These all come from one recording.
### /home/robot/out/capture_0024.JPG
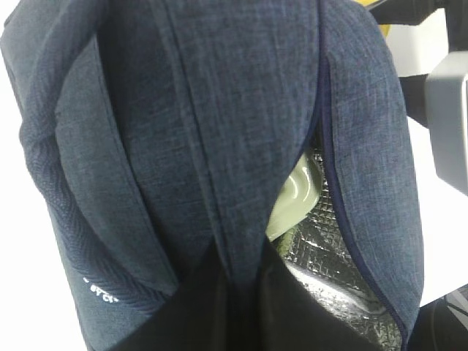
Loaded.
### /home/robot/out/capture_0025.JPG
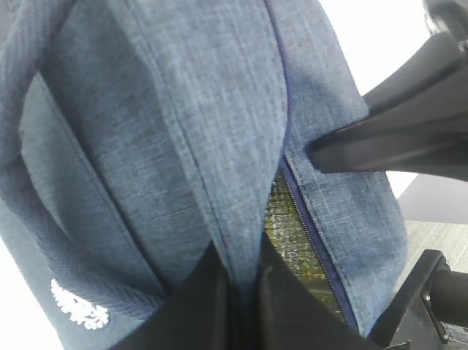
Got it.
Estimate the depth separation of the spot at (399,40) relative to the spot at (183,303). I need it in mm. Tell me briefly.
The spot at (399,40) is 454 mm farther back.

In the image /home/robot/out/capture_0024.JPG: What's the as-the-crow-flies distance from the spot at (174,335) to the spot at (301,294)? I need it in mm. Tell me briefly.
Straight line: 30 mm.

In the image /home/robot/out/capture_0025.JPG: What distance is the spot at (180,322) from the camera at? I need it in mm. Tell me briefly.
Maybe 70 mm.

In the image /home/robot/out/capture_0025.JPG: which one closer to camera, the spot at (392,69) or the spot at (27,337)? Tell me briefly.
That would be the spot at (27,337).

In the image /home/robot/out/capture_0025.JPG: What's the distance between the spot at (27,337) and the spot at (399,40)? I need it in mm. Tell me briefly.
Straight line: 562 mm.

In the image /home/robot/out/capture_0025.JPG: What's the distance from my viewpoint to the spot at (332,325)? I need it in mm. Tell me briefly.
I'd estimate 69 mm.

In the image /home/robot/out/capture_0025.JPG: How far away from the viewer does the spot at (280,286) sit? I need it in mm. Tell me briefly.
The spot at (280,286) sits about 83 mm away.

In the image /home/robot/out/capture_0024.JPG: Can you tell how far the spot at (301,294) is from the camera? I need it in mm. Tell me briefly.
I'd estimate 81 mm.

